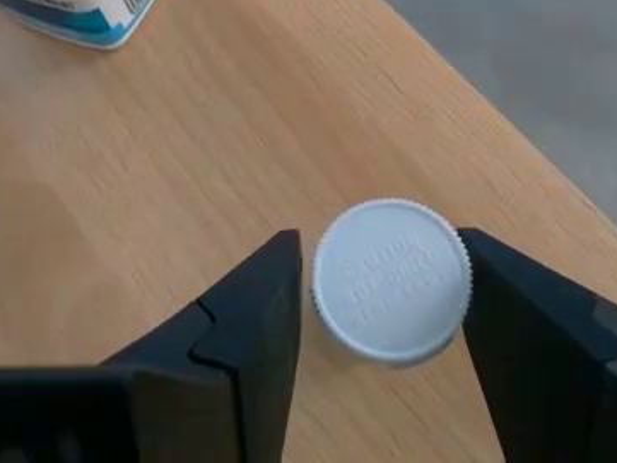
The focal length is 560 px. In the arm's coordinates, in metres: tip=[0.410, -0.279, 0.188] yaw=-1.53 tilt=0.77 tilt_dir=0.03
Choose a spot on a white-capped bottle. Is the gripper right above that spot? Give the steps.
White-capped bottle: pixel (393, 281)
Going straight down, the gripper lands at: (389, 252)
Error right in the image ≈ -0.001 m
Error up in the image ≈ -0.011 m
Image right, in the arm's axes = (cos(yaw), sin(yaw)) = (cos(-1.53), sin(-1.53)) = (0.041, -0.999)
Image up, in the arm's axes = (-sin(yaw), cos(yaw)) = (0.999, 0.041)
Move = error right × image right + error up × image up = -0.001 × (0.041, -0.999) + (-0.011) × (0.999, 0.041) = (-0.011, 0.001) m
Goal = tip + move = (0.410, -0.279) + (-0.011, 0.001) = (0.399, -0.278) m
Length of the move = √((-0.011)² + 0.001²) = 0.011 m
Lined up (within 0.02 m)? 0.011 < 0.02, so yes
